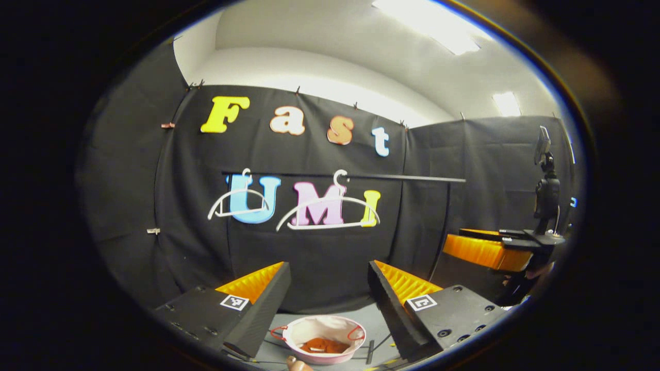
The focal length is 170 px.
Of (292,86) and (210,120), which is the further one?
(292,86)

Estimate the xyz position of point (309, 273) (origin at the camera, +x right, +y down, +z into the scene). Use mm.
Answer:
(-137, 648, 963)

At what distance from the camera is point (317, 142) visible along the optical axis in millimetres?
1055

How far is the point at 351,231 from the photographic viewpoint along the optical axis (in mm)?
1078

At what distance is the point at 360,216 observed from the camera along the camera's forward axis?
1.123 metres

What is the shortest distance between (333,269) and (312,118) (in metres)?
1.214

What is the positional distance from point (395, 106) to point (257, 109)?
1.674 meters

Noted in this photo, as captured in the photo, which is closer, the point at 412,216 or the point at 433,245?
the point at 433,245

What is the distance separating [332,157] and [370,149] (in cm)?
33.3

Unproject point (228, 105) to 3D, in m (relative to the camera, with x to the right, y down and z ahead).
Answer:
(-0.704, -0.645, 0.842)

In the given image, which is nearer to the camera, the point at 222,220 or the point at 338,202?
the point at 222,220

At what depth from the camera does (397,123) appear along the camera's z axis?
135.4 cm

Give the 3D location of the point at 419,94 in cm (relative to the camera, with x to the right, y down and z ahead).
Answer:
(151.7, -179.6, 205.2)

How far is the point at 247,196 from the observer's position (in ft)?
2.823

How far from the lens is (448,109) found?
2219 mm

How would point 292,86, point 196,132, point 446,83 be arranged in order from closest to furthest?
point 196,132, point 292,86, point 446,83

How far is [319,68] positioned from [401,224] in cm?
219.3

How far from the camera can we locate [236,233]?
81.6 cm

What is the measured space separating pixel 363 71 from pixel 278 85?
1.466m

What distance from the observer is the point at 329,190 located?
1052 mm

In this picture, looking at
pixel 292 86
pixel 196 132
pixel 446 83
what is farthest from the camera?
pixel 446 83

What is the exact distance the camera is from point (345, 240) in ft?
3.481

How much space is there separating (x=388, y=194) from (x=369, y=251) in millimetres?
508
